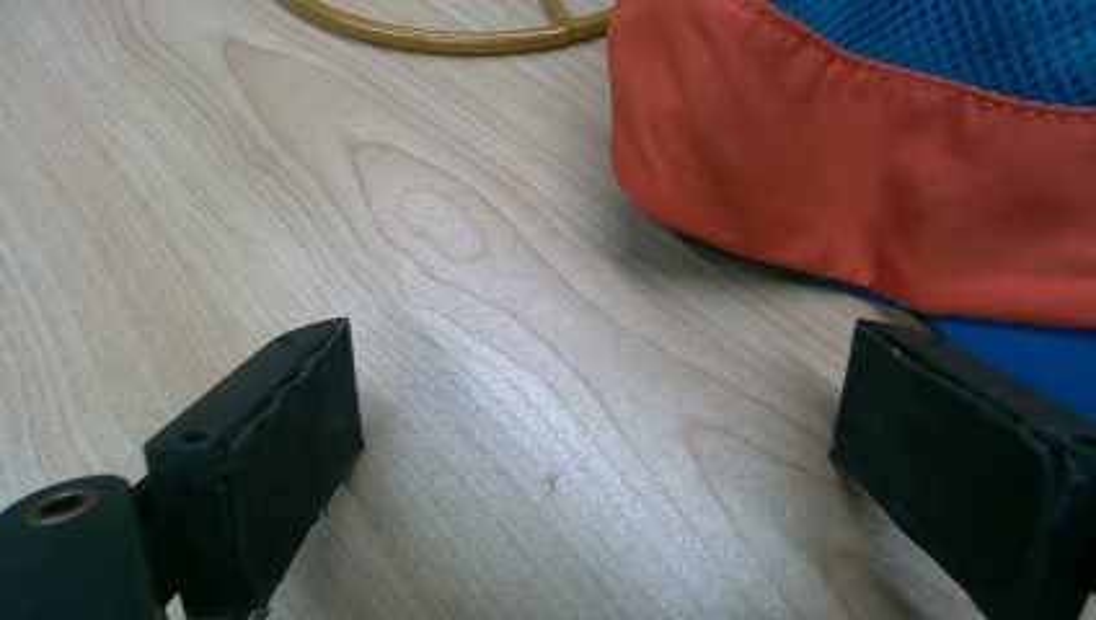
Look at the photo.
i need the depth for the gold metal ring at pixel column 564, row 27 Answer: 0.148m
